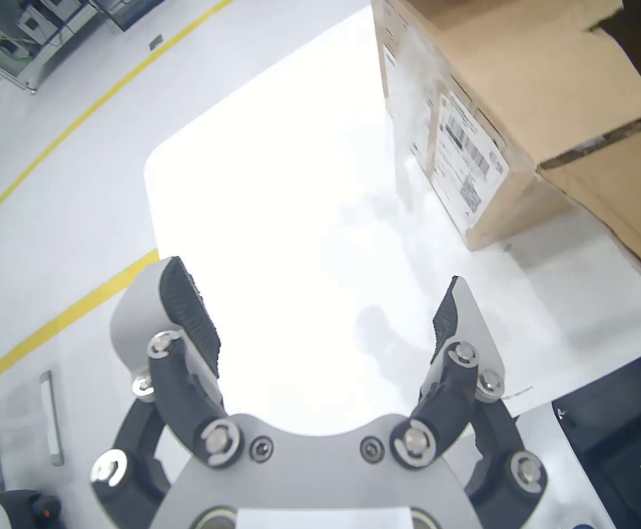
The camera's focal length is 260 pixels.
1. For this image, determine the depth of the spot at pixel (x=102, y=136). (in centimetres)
161.5
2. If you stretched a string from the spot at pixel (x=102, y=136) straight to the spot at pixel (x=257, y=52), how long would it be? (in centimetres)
115.0
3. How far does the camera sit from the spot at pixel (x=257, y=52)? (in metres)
1.377
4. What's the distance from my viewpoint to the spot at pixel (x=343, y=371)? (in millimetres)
294
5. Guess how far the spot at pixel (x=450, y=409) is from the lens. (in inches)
2.7
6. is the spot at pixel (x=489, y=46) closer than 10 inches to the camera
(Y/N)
Y
